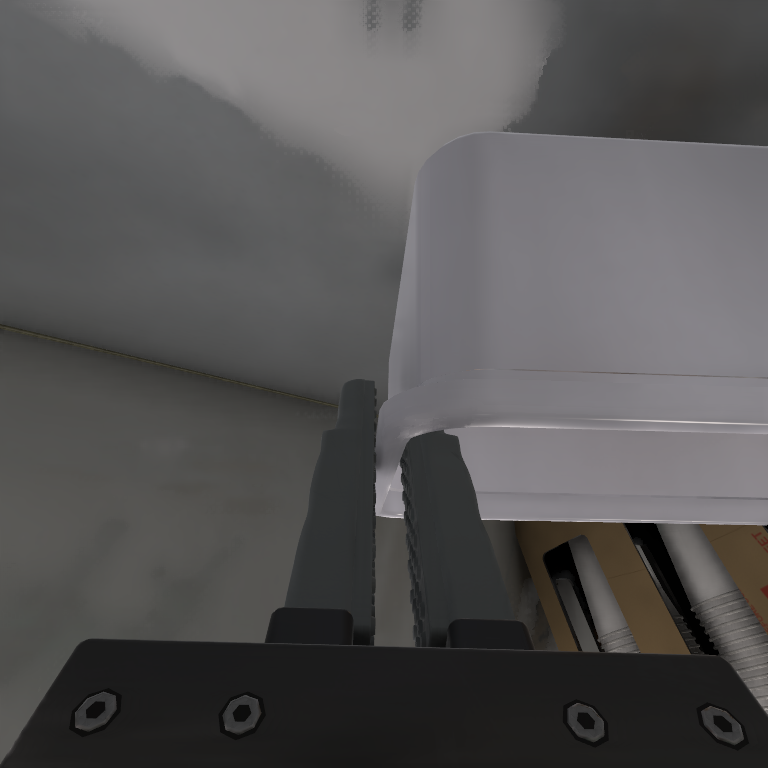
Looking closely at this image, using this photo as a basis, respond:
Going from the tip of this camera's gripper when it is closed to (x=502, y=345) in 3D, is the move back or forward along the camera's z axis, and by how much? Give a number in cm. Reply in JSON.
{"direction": "back", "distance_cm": 6.6}

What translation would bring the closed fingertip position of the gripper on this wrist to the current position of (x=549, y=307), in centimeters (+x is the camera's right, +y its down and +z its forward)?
(3.6, -2.4, -6.2)

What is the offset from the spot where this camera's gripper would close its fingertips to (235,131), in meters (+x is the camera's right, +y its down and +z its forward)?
(-0.059, -0.105, 0.016)

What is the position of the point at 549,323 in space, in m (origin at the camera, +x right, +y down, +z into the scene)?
(0.037, -0.013, 0.105)

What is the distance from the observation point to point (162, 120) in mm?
180

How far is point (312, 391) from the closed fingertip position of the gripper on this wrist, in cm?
28.7

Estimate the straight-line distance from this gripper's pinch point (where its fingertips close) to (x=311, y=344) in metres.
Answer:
0.198

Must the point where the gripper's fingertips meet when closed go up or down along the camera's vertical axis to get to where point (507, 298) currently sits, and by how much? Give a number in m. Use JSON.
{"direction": "up", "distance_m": 0.026}

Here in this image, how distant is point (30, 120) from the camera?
181mm

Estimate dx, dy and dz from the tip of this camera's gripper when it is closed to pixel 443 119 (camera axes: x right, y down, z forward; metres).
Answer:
(0.021, -0.106, 0.010)

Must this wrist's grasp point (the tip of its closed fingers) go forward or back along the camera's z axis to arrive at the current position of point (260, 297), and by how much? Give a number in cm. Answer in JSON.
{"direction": "forward", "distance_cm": 12.7}

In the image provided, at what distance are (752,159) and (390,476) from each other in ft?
0.431

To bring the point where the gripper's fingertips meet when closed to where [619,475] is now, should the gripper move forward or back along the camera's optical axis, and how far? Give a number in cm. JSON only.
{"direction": "forward", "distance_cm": 9.3}

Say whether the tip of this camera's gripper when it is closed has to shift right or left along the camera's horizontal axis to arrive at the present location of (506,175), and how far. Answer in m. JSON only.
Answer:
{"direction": "right", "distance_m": 0.030}

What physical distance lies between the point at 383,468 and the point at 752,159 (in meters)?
0.129

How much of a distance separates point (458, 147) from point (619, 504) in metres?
0.213

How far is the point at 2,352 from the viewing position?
33.0 centimetres

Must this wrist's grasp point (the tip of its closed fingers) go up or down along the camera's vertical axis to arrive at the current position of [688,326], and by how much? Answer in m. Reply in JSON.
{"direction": "up", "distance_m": 0.019}

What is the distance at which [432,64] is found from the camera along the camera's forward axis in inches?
6.25

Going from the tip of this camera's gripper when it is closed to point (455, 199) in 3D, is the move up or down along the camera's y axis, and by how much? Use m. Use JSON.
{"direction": "up", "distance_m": 0.053}
